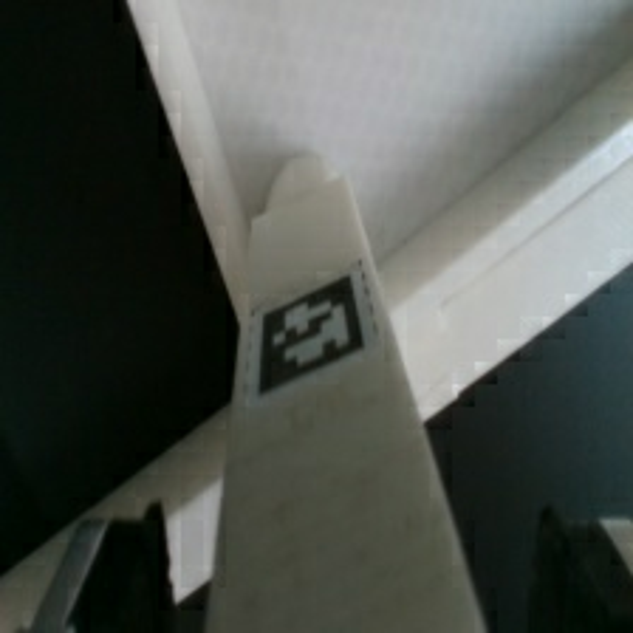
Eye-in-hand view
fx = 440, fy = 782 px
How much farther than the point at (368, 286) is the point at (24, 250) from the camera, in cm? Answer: 7 centimetres
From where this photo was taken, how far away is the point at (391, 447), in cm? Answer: 7 centimetres
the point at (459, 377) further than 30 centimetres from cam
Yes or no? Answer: No
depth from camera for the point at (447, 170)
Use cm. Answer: 17 centimetres
